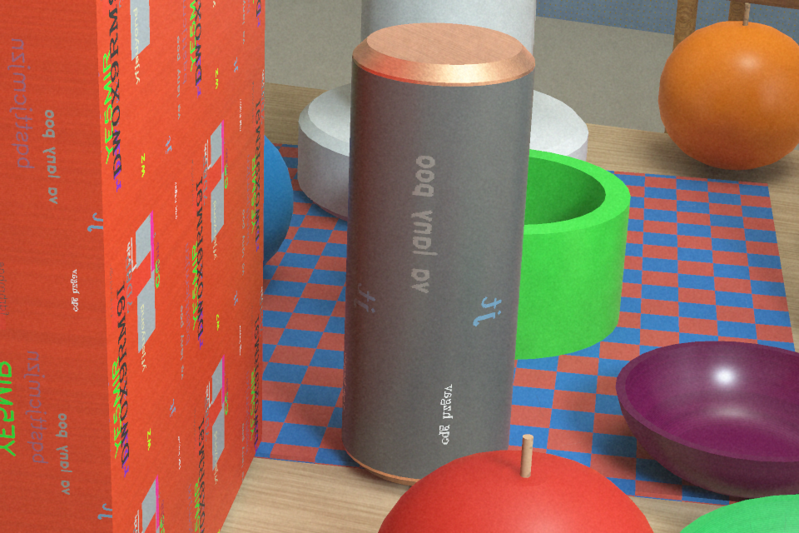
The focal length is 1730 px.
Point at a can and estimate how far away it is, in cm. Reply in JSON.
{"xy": [434, 244], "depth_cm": 49.4}
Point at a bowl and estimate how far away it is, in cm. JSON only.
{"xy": [717, 414], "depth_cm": 56.9}
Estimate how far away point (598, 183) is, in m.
0.649
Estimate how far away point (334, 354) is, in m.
0.614
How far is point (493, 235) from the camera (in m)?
0.499
